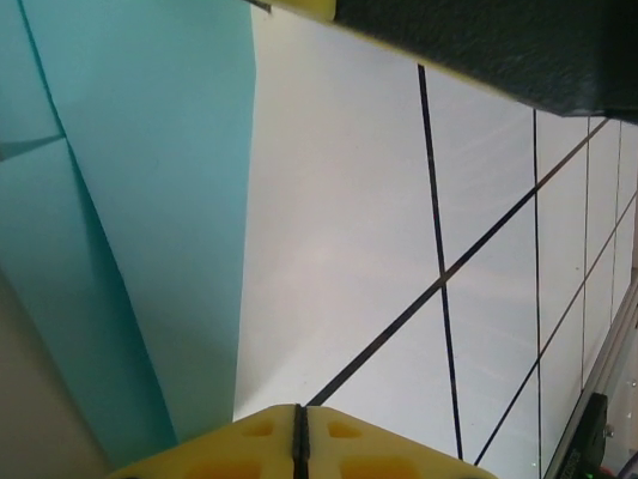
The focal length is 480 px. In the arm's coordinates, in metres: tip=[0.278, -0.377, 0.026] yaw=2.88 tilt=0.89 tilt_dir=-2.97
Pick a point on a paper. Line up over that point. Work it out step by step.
Paper: at (29, 205)
Going straight down, the gripper lands at: (249, 405)
Offset right in the image ~ -0.042 m
Offset up in the image ~ 0.044 m
Image right, in the arm's axes = (cos(yaw), sin(yaw)) = (cos(2.88), sin(2.88)) = (-0.966, 0.259)
Image up, in the arm's axes = (-sin(yaw), cos(yaw)) = (-0.259, -0.966)
Move = offset right * image right + offset up * image up = -0.042 * (-0.966, 0.259) + 0.044 * (-0.259, -0.966) = (0.029, -0.053) m
Goal = tip + move = (0.278, -0.377) + (0.029, -0.053) = (0.307, -0.430) m
Distance to move = sqrt(0.029**2 + (-0.053)**2) = 0.060 m
Lined up to begin with (within 0.02 m)? 0.060 >= 0.02, so no
